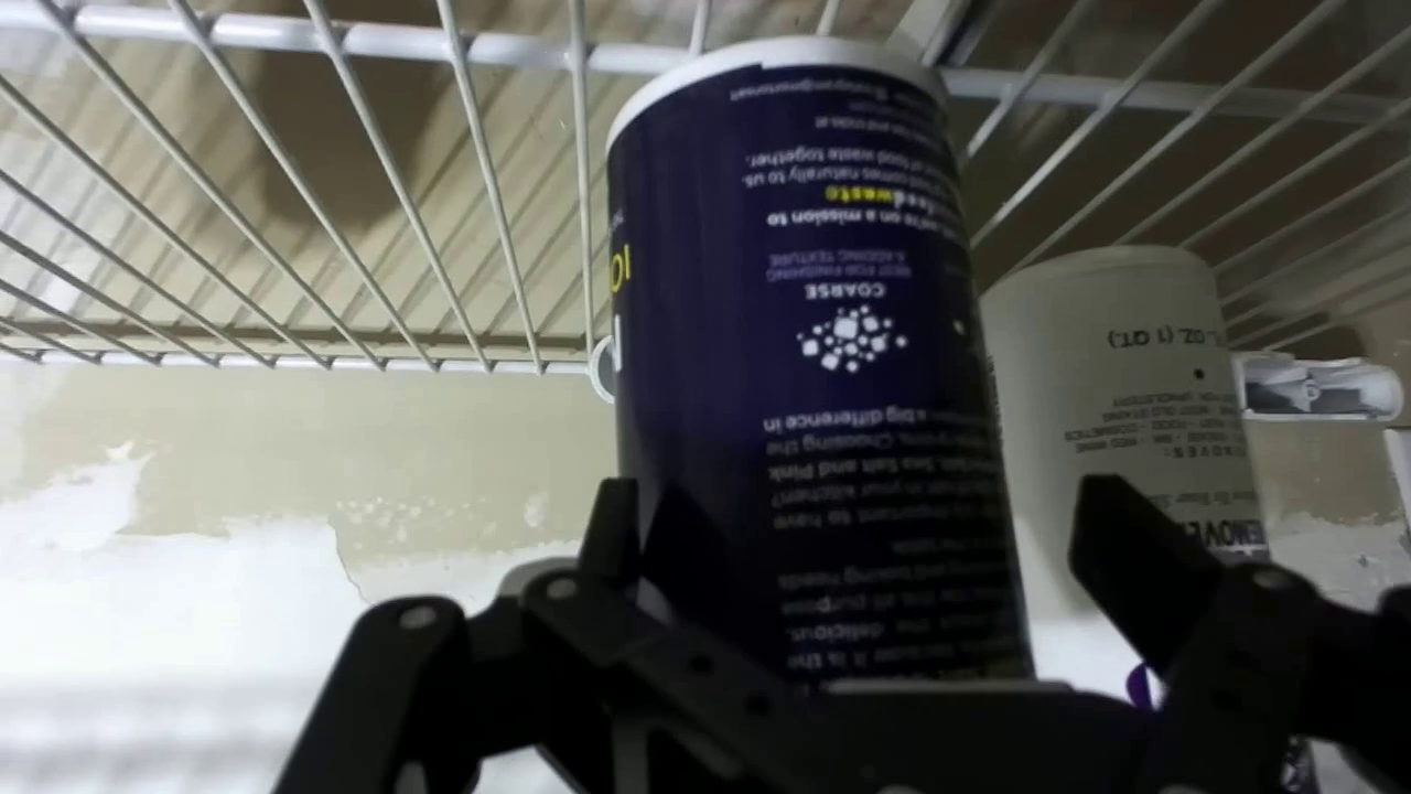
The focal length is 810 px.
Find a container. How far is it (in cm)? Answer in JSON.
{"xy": [810, 450], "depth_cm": 13.8}
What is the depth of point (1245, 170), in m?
0.236
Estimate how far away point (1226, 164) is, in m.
0.232
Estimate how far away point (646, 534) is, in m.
0.150
